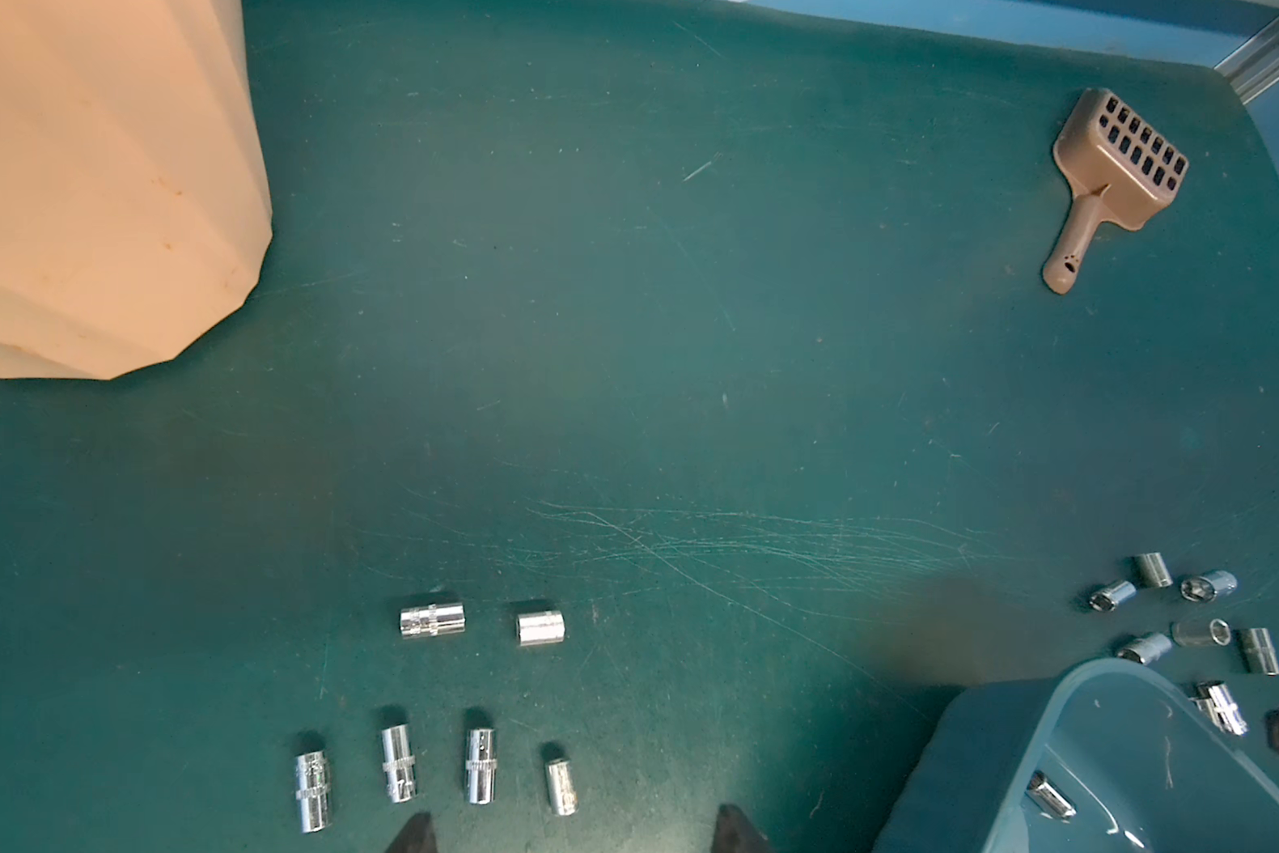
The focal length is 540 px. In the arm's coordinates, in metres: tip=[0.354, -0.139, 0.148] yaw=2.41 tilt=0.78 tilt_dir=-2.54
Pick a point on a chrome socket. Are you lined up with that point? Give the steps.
Chrome socket: pixel (398, 743)
Spot straight below the gripper: (501, 719)
Gap right in the image: about -0.039 m
Gap up in the image: about -0.006 m
Image right, in the arm's axes = (cos(yaw), sin(yaw)) = (cos(2.41), sin(2.41)) = (-0.744, 0.668)
Image up, in the arm's axes = (-sin(yaw), cos(yaw)) = (-0.668, -0.744)
Move = gap right * image right + gap up * image up = -0.039 * (-0.744, 0.668) + (-0.006) * (-0.668, -0.744) = (0.033, -0.022) m
Target = tip + move = (0.354, -0.139) + (0.033, -0.022) = (0.387, -0.161) m
Length of the move = sqrt(0.033^2 + (-0.022)^2) = 0.040 m
Lined up (within 0.02 m)? 0.040 >= 0.02, so no
